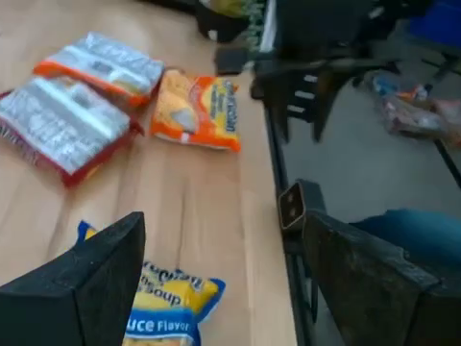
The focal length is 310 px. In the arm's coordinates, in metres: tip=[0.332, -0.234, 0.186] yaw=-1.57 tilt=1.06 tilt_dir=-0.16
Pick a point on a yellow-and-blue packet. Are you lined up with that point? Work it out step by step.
Yellow-and-blue packet: pixel (167, 307)
Where the gripper would land if lowered straight down: (157, 327)
Gap right in the picture: about 0.006 m
Gap up in the picture: about 0.014 m
Picture right, in the arm's axes = (cos(yaw), sin(yaw)) = (cos(-1.57), sin(-1.57)) = (0.001, -1.000)
Picture up, in the arm's axes = (-sin(yaw), cos(yaw)) = (1.000, 0.001)
Move = gap right * picture right + gap up * picture up = 0.006 * (0.001, -1.000) + 0.014 * (1.000, 0.001) = (0.014, -0.006) m
Target = tip + move = (0.332, -0.234) + (0.014, -0.006) = (0.346, -0.240) m
Length of the move = sqrt(0.014^2 + (-0.006)^2) = 0.015 m
Lined up (within 0.02 m)? 0.015 < 0.02, so yes
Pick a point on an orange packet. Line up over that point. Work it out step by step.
Orange packet: pixel (195, 111)
Where the gripper would land if lowered straight down: (157, 327)
Gap right in the picture: about 0.027 m
Gap up in the picture: about 0.245 m
Picture right, in the arm's axes = (cos(yaw), sin(yaw)) = (cos(-1.57), sin(-1.57)) = (0.001, -1.000)
Picture up, in the arm's axes = (-sin(yaw), cos(yaw)) = (1.000, 0.001)
Move = gap right * picture right + gap up * picture up = 0.027 * (0.001, -1.000) + 0.245 * (1.000, 0.001) = (0.245, -0.027) m
Target = tip + move = (0.332, -0.234) + (0.245, -0.027) = (0.577, -0.261) m
Length of the move = sqrt(0.245^2 + (-0.027)^2) = 0.246 m
Already lined up (within 0.02 m)? 0.246 >= 0.02, so no
